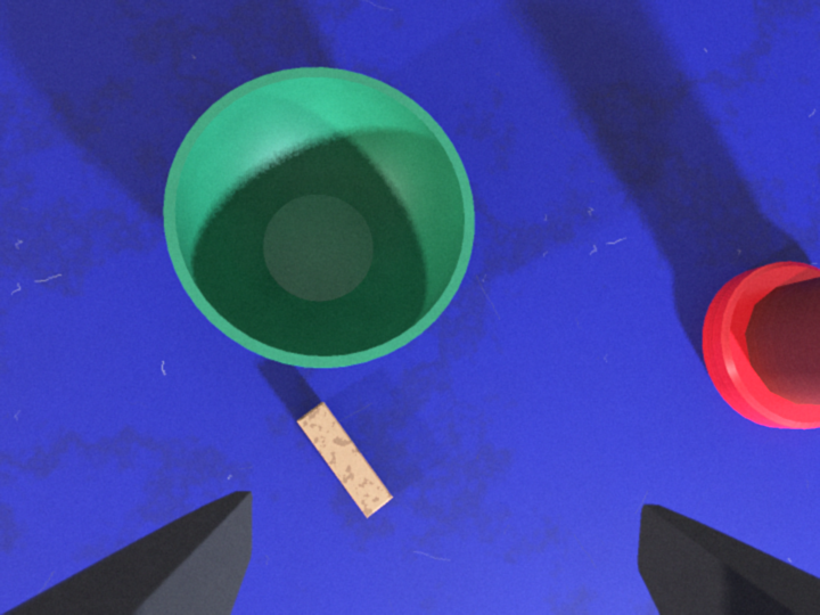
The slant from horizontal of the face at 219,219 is 56°.
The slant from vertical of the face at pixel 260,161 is 35°.
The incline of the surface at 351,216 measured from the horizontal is 0°.
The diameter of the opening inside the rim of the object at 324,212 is 12 centimeters.
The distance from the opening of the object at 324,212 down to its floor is 6 centimeters.
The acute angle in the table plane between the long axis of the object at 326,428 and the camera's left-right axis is 53°.
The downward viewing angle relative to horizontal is 77°.
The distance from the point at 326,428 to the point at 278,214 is 11 centimeters.
